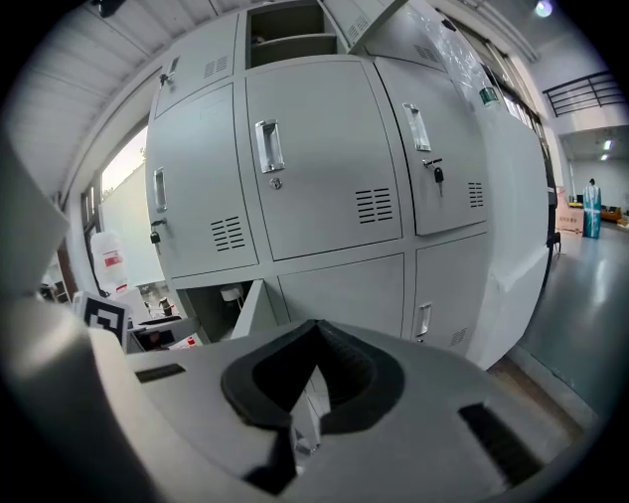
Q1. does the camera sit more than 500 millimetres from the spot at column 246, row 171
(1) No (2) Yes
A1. (1)

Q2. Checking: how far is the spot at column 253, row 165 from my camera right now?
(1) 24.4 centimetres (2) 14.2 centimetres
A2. (1)

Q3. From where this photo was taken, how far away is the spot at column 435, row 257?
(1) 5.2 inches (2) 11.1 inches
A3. (2)

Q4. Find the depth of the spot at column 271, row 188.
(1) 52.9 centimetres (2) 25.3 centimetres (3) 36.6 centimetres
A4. (2)

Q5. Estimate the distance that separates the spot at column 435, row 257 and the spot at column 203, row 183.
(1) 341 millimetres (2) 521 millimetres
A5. (2)

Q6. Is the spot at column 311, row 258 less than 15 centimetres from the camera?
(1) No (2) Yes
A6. (1)

